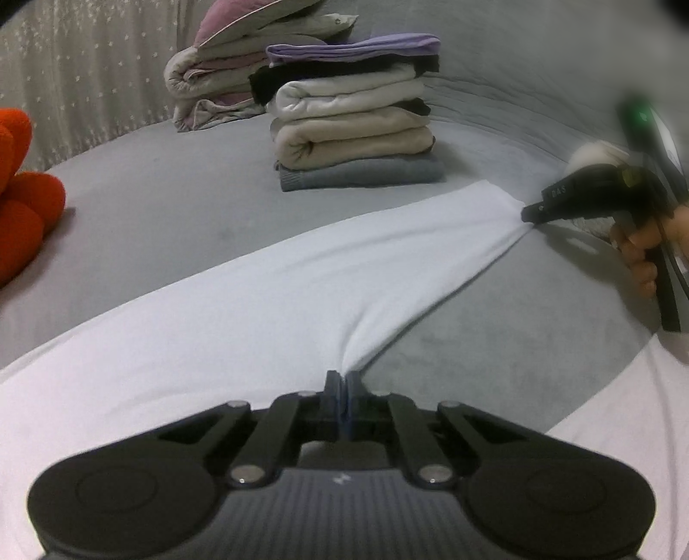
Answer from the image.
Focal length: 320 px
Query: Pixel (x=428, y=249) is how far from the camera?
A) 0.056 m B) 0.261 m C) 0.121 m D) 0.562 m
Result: B
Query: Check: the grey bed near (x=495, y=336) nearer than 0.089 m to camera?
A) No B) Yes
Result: A
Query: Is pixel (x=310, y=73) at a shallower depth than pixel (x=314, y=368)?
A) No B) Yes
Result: A
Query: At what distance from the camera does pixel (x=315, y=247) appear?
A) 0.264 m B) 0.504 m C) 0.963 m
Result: A
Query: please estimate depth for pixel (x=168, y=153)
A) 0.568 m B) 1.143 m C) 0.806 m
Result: A
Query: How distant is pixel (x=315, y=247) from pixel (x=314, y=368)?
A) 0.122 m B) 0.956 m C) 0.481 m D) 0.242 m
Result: A
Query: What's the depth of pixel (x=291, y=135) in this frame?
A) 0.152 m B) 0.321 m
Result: B
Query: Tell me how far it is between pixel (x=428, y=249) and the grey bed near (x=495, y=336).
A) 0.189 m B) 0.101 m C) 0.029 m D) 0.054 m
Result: B
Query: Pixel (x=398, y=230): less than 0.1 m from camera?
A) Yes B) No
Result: B
